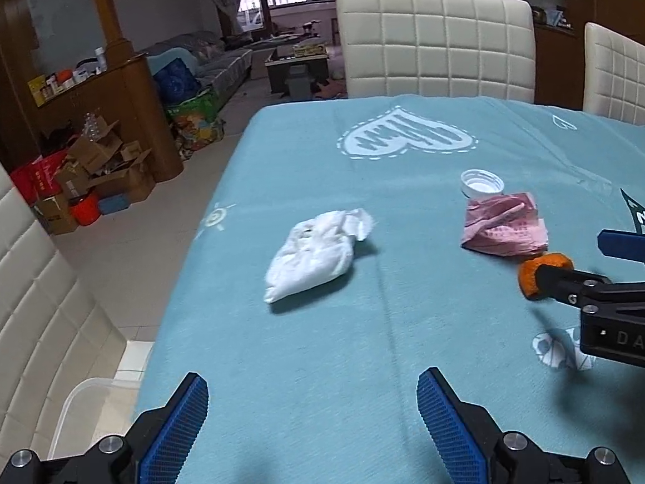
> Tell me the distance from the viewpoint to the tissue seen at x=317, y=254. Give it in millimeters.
It's about 208 mm away.
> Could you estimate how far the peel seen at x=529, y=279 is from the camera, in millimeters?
It's 184 mm away.
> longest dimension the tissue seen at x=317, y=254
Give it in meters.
Estimated 0.073 m.
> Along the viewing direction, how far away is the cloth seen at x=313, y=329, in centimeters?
Depth: 19.9 cm.
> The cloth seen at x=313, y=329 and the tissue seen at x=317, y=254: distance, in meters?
The distance is about 0.046 m.
